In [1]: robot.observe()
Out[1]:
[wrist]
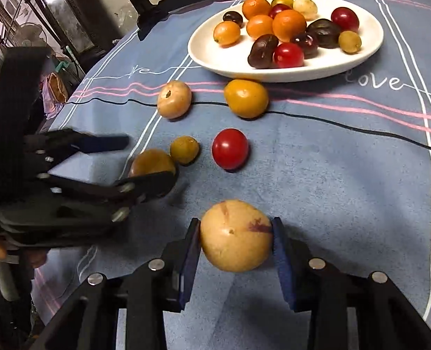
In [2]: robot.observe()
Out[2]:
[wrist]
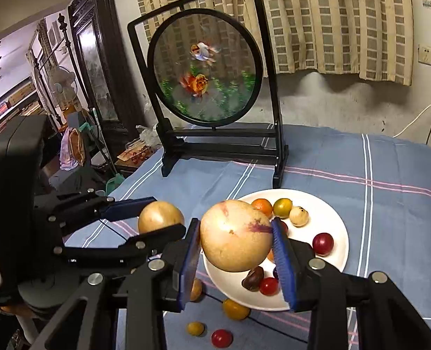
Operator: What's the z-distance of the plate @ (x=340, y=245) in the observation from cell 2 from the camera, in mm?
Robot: Roughly 305 millimetres.
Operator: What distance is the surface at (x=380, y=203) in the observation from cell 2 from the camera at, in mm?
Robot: Around 339 millimetres.
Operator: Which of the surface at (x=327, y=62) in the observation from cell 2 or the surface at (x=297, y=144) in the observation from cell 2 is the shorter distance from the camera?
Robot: Closer: the surface at (x=297, y=144) in the observation from cell 2
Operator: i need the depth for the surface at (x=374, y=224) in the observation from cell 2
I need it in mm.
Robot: Depth: 316 millimetres.
